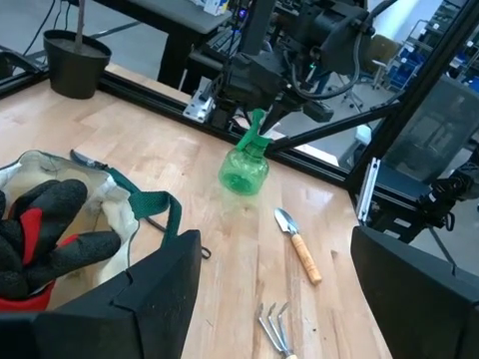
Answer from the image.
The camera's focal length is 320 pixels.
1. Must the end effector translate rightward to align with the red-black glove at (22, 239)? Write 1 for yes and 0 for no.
0
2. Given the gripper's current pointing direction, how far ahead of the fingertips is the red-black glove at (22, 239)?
About 10 centimeters along the axis.
